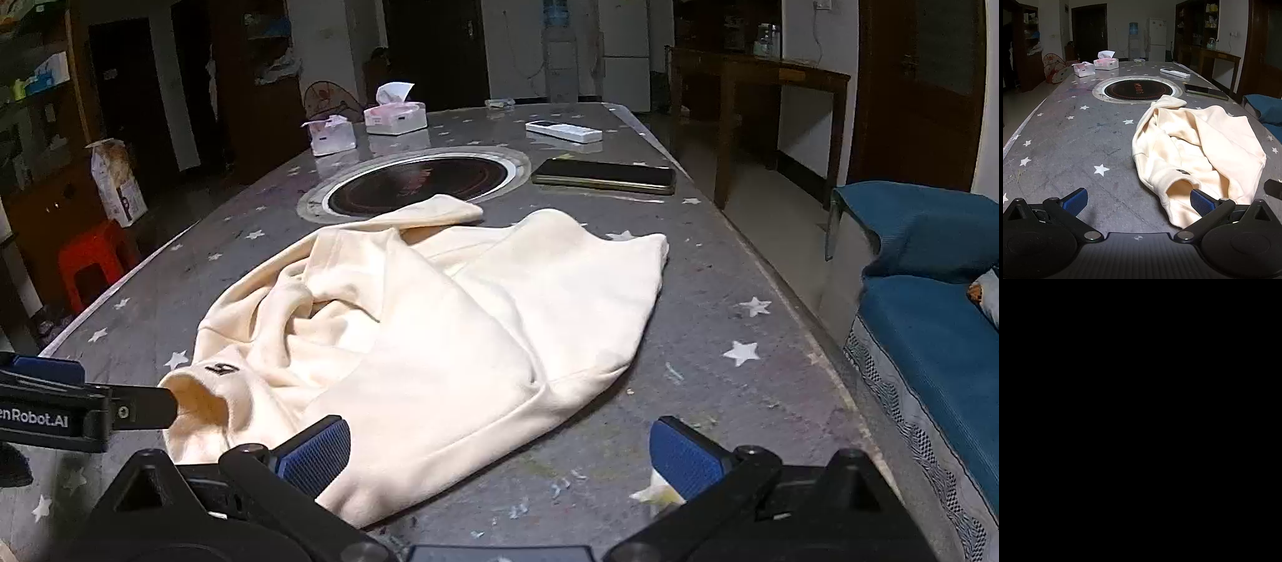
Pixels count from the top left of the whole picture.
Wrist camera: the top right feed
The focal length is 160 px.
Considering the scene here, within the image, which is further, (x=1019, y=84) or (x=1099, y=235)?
(x=1019, y=84)

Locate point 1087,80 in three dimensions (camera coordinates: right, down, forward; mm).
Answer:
(-242, -270, 653)

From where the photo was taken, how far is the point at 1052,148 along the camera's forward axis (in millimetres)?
276

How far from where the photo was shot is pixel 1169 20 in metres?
3.803

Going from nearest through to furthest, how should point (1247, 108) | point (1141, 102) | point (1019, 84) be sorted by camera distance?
1. point (1141, 102)
2. point (1247, 108)
3. point (1019, 84)

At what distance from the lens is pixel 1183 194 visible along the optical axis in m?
0.191

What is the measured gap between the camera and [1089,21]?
138.55 inches

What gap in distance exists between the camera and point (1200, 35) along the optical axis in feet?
10.200

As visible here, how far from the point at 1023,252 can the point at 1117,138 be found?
0.271 meters

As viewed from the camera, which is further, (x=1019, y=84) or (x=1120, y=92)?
(x=1019, y=84)

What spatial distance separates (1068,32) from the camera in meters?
3.408

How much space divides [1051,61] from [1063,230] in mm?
4434

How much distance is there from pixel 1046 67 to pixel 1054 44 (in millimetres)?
622

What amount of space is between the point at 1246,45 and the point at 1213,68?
1056 mm

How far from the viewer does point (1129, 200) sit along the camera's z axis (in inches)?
7.66

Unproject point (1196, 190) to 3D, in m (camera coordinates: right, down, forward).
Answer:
(0.048, 0.044, 0.130)

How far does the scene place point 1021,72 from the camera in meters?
2.623
